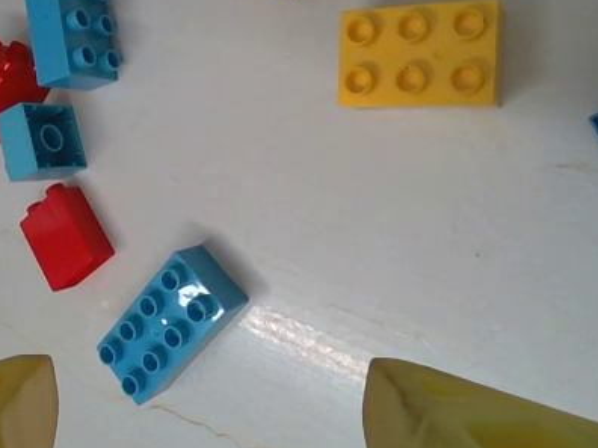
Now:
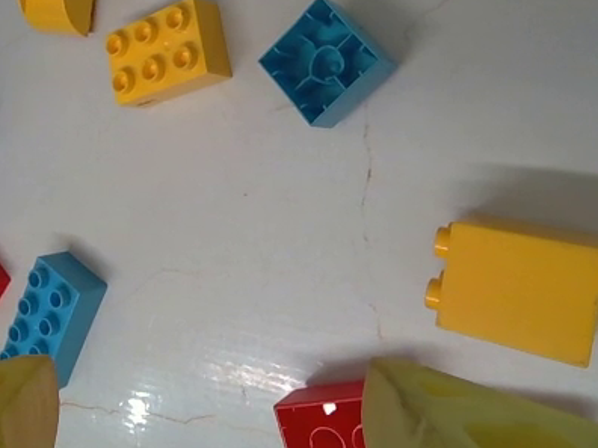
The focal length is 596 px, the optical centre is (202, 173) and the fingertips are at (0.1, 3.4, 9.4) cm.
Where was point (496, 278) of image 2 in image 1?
out of view
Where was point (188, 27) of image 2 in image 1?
[481, 39]
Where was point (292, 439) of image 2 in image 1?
out of view
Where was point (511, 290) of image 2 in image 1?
out of view
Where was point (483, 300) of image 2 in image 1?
out of view
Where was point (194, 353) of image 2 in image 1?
[351, 409]
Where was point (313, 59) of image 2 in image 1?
out of view
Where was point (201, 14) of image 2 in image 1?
[500, 24]
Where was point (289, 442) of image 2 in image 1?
out of view
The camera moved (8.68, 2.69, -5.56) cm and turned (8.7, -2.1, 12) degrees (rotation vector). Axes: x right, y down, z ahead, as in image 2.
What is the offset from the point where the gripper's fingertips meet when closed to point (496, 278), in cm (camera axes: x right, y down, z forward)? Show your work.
Same point in image 1: out of view, so can't triangulate
Depth by eye ≈ 16.3 cm
Right of the camera = (x − centre x) × depth / focal length = (496 − 202) × 16.3 / 596 = 8.0 cm
Down from the camera = (y − centre y) × depth / focal length = (278 − 173) × 16.3 / 596 = 2.9 cm
From the fingertips = (right, down, depth) − fingertips = (8.0, 2.9, 16.3) − (0.1, 3.4, 9.4) = (7.9, -0.5, 6.9) cm
Between the fingers? no
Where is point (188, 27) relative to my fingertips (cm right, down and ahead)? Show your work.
Same point in image 1: (481, 39)
Lens distortion: small
Corrected for the turn = (481, 39) rotated by (-8.7, 2.1, -12) degrees = (475, 73)
Shift in x = 475 − 188 = 287 px
Pixels from centre = 475 − 202 = 273 px
Depth = (focal length × move right − pixels from centre × move ahead) / shift = (596 × 8.68 − 273 × (-5.56)) / 287 = (5173.28 − (-1517.88)) / 287 = 6691.16 / 287 = 23.3 cm
Right of the camera = (x − centre x) × depth / focal length = (188 − 202) × 23.3 / 596 = -0.5 cm
Down from the camera = (y − centre y) × depth / focal length = (27 − 173) × 23.3 / 596 = -5.7 cm
From the fingertips = (right, down, depth) − fingertips = (-0.5, -5.7, 23.3) − (0.1, 3.4, 9.4) = (-0.6, -9.1, 13.9) cm
Between the fingers? no
